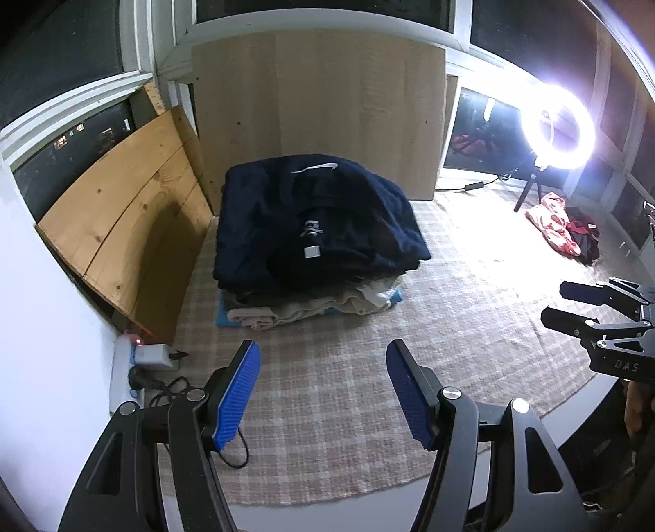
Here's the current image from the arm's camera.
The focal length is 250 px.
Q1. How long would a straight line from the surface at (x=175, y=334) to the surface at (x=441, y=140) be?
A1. 65.1 centimetres

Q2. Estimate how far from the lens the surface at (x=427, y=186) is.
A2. 53.8 centimetres

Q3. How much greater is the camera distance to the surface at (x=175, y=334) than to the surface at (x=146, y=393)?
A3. 7.0 centimetres

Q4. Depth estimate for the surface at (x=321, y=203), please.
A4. 32.0 centimetres

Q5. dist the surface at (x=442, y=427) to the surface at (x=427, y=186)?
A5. 58.4 centimetres

